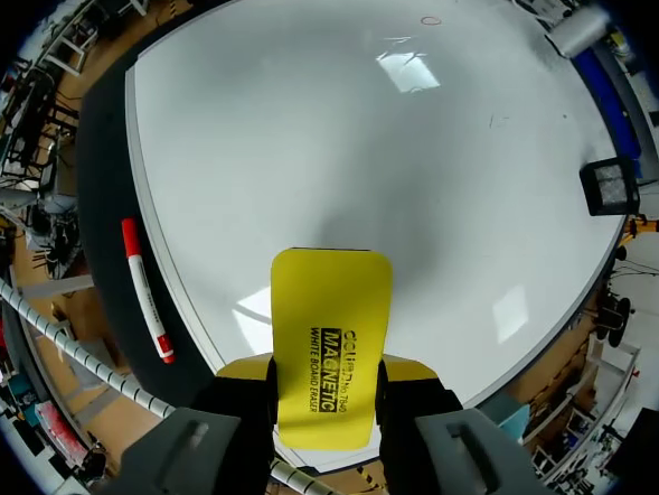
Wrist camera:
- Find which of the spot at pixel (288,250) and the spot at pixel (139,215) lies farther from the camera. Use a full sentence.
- Comparing the spot at pixel (139,215) and the spot at pixel (288,250), the more distant object is the spot at pixel (139,215).
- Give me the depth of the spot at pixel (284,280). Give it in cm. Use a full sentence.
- Relative to the camera, the spot at pixel (284,280) sits at a depth of 8.7 cm.
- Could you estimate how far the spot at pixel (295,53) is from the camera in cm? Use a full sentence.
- In camera coordinates, the spot at pixel (295,53) has a depth of 16.8 cm.
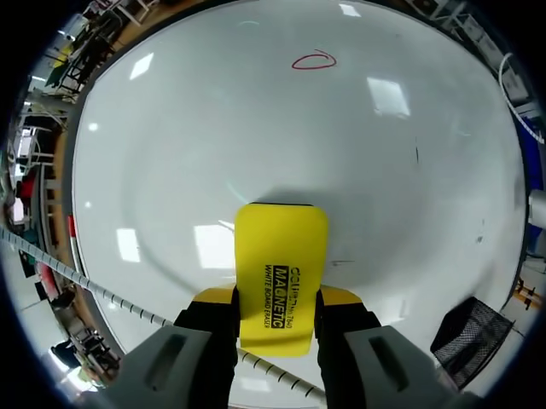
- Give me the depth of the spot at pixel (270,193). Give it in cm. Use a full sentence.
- Relative to the camera, the spot at pixel (270,193) sits at a depth of 11.8 cm.
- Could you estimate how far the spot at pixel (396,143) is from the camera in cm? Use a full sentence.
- In camera coordinates, the spot at pixel (396,143) has a depth of 10.8 cm.
